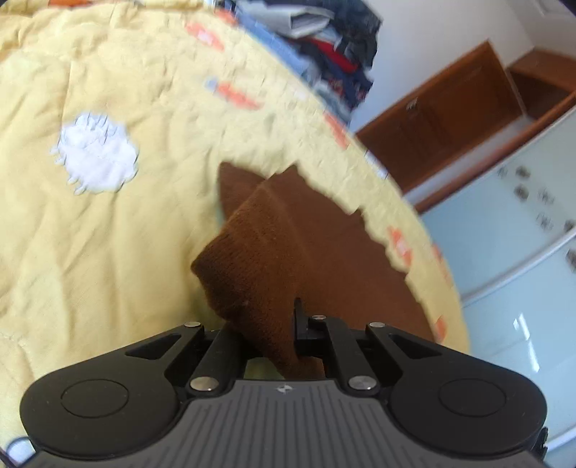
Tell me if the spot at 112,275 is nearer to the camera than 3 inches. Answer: nope
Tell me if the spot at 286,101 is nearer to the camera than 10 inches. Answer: nope
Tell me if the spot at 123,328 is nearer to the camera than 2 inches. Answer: nope
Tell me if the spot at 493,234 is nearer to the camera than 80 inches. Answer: yep
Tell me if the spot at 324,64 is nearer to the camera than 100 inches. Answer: yep
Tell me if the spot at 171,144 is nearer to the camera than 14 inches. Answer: yep
